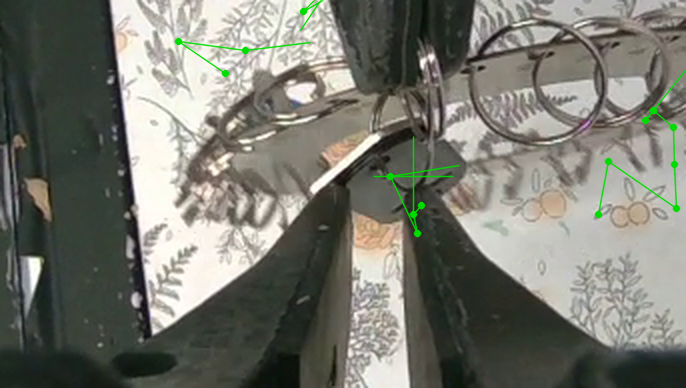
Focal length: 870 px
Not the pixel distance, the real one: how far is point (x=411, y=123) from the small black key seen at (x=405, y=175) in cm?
1.2 cm

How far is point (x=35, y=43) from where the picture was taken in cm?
46.4 cm

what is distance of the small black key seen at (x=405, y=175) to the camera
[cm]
14.3 cm

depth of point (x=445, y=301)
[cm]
9.5 cm

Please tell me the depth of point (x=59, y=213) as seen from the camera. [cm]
44.5 cm

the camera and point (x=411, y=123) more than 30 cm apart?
no

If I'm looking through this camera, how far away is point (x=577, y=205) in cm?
38.1 cm

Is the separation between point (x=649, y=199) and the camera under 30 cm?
no

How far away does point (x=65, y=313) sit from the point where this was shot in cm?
43.5 cm

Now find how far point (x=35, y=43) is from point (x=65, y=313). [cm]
14.4 cm

